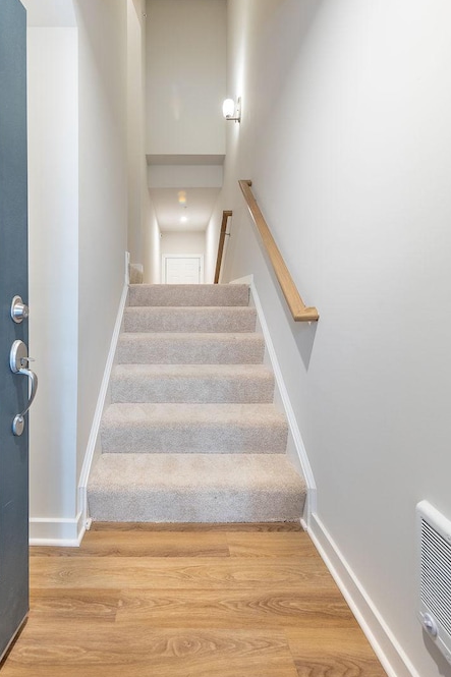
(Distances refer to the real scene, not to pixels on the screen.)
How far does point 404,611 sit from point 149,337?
6.44 feet

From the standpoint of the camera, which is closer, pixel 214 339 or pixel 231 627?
pixel 231 627

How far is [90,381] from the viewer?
6.60 feet

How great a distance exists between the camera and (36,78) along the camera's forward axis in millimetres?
1686

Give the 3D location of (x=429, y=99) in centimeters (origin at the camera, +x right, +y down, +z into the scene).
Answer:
(48, -56, 101)

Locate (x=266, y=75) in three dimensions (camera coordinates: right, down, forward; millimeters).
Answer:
(266, -1727, 2815)

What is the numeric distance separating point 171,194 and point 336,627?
5.22m

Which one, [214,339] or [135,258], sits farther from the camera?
[135,258]

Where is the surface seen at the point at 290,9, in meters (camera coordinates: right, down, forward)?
(0.34, -1.73, 2.25)

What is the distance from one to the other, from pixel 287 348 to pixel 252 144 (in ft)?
5.99

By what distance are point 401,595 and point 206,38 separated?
5.55m

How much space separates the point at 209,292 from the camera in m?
3.29

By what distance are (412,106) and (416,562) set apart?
3.68 feet

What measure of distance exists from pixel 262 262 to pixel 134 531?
1.83 metres

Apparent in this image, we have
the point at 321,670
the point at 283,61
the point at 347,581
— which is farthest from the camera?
the point at 283,61

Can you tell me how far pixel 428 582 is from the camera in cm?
100

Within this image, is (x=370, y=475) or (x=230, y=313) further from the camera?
(x=230, y=313)

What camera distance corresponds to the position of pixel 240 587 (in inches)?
59.1

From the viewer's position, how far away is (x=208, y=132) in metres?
4.80

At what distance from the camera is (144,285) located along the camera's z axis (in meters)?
3.20

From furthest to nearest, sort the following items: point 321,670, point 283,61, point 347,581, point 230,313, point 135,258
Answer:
point 135,258 > point 230,313 > point 283,61 > point 347,581 > point 321,670

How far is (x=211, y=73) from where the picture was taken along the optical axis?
16.0 ft

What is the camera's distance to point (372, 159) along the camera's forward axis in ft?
4.33
